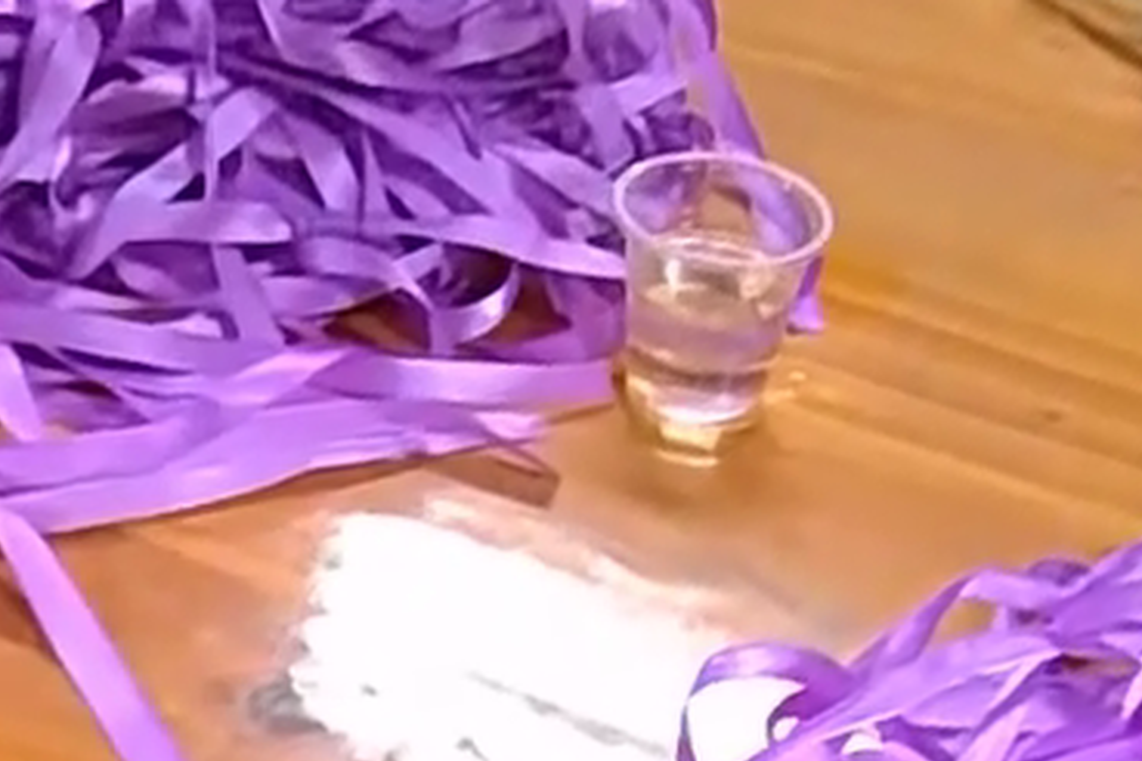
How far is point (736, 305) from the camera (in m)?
0.411
